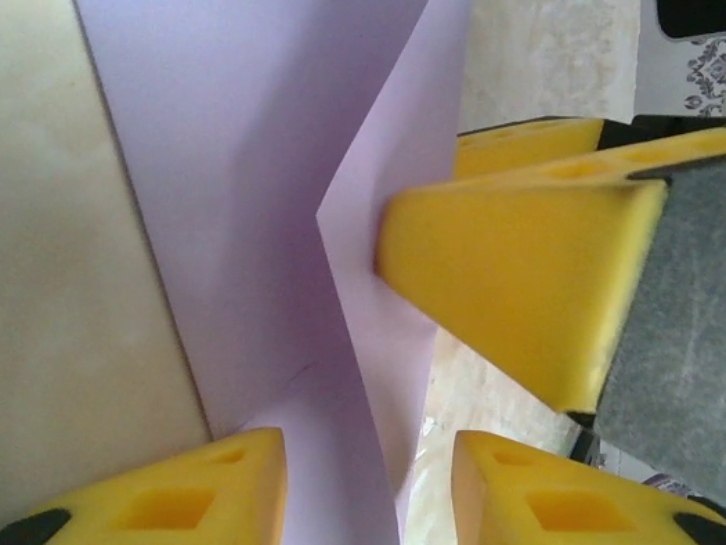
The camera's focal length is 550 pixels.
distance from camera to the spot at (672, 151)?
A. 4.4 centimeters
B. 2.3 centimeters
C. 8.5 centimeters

C. 8.5 centimeters

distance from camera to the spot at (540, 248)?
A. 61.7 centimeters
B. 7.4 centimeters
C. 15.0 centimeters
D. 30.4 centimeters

B. 7.4 centimeters

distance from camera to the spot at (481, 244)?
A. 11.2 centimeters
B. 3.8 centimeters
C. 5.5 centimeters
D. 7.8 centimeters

D. 7.8 centimeters

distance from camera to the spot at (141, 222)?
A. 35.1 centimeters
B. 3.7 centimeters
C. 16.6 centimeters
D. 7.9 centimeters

D. 7.9 centimeters

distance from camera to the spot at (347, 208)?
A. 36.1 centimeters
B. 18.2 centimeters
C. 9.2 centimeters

C. 9.2 centimeters

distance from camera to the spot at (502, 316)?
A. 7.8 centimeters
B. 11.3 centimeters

A. 7.8 centimeters

